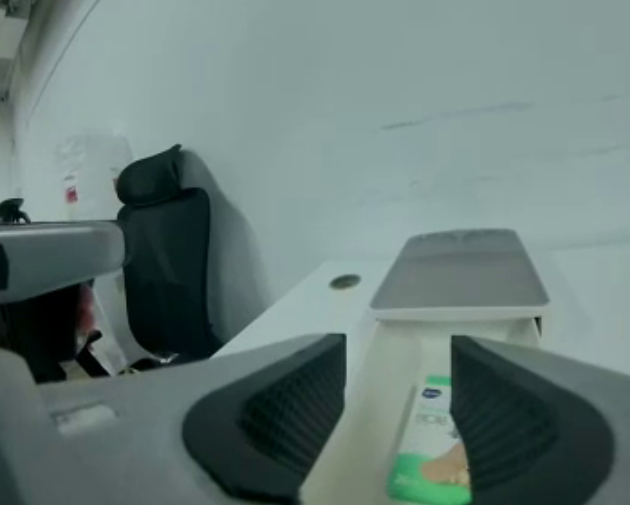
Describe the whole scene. Two black, textured gripper fingers frame a white container with a grey top, which holds a green and white package. It sits on a white table with a round hole in its surface. A black office chair with a headrest and a clear plastic bag are on the left, in front of a scuffed pale wall.
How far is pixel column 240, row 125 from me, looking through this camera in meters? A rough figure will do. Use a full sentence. Judging by eye, pixel column 240, row 125 is 0.73 m from the camera.
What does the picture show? A gripper with two black fingers is over an open white container on a white table, with an office chair against the wall behind.
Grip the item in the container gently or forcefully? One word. Gently
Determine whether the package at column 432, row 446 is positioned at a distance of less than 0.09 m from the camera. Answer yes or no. no
